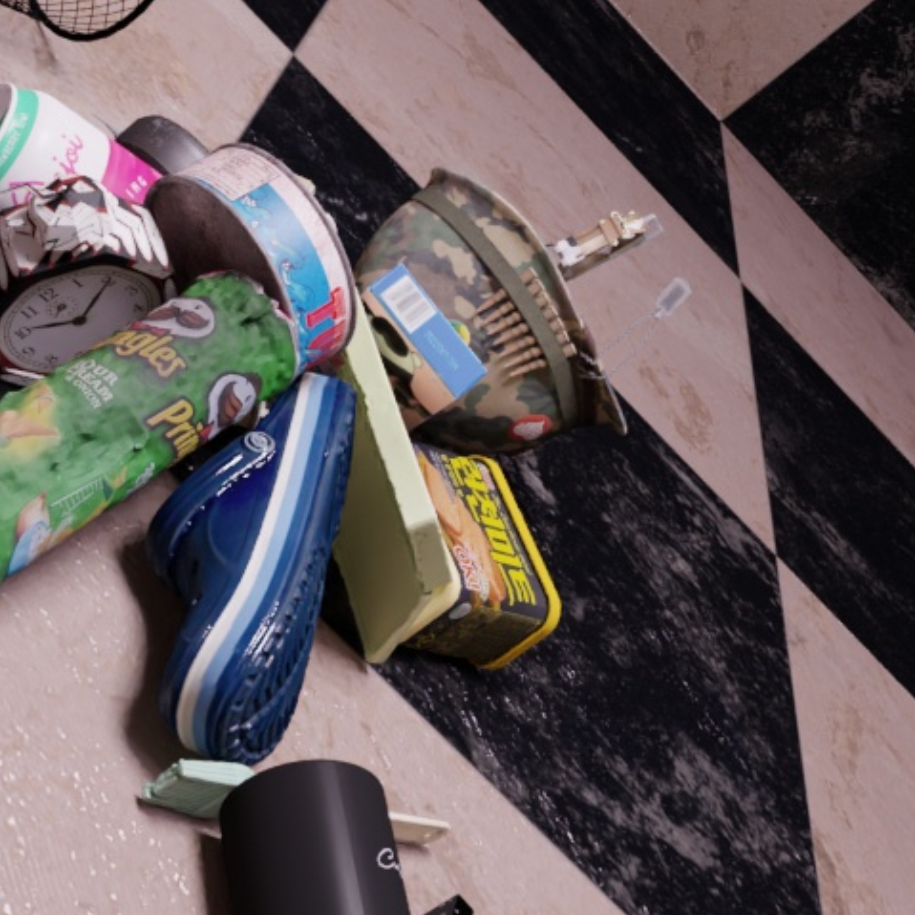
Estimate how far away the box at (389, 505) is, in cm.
102.8
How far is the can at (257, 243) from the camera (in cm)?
94.0
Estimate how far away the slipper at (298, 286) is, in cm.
112.8
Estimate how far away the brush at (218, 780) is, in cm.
86.2
